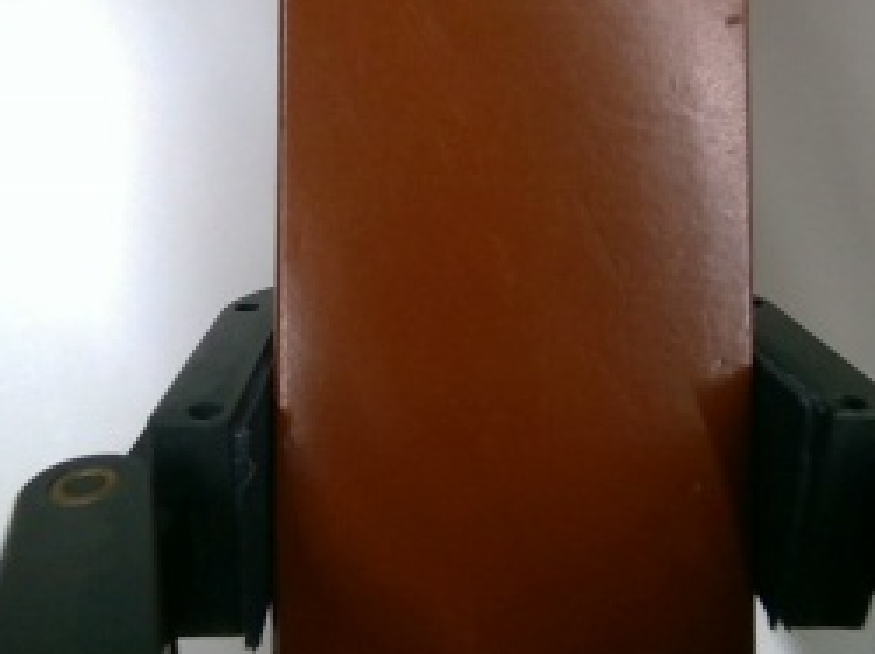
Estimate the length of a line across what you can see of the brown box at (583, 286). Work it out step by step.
Actual span ≈ 4.7 cm
Edge pixels: (281, 286), (750, 286)
Span in the image = 750 − 281 = 469 px
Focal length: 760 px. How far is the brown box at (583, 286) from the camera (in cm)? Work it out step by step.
Distance = focal length × actual span ÷ span in the image = 760 × 4.7 ÷ 469 = 7.6 cm
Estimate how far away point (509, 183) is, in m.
0.077
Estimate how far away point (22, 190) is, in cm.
14.0
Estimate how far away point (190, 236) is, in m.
0.143
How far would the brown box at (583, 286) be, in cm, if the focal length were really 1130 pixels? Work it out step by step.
Distance = focal length × actual span ÷ span in the image = 1130 × 4.7 ÷ 469 = 11.3 cm
